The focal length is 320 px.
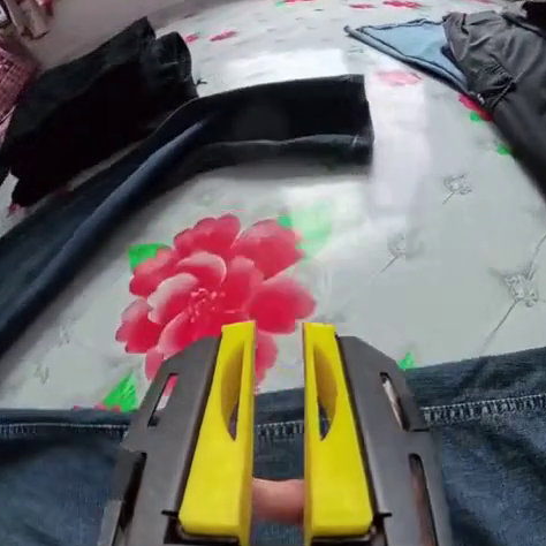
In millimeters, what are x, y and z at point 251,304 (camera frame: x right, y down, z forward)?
(-20, 29, 298)

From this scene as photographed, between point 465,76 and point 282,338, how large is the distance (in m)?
0.52

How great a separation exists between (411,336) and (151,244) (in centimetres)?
30.1

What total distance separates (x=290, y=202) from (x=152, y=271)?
0.568 feet

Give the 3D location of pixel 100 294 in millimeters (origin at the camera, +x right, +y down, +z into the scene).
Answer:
(-203, 19, 349)

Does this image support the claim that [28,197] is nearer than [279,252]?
No

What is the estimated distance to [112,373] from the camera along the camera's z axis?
0.29 meters

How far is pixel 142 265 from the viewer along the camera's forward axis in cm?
35.9

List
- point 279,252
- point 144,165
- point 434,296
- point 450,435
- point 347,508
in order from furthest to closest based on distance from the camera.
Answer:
point 144,165 → point 279,252 → point 434,296 → point 450,435 → point 347,508

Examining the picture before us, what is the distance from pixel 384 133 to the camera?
0.42m

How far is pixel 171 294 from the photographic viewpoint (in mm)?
325

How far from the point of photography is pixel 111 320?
0.32m

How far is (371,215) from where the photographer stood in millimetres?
334

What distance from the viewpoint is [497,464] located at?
0.17 meters

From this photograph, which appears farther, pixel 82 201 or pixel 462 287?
pixel 82 201

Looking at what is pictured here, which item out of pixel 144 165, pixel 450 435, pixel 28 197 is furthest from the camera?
pixel 28 197

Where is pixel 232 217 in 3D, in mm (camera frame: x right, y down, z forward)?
(-46, -65, 371)

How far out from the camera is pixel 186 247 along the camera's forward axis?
359 mm

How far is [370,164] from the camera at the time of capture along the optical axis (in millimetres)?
382

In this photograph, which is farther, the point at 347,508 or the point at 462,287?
the point at 462,287

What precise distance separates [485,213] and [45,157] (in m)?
0.66

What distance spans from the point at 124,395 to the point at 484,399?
1.015 feet

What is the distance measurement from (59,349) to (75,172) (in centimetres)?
36.4
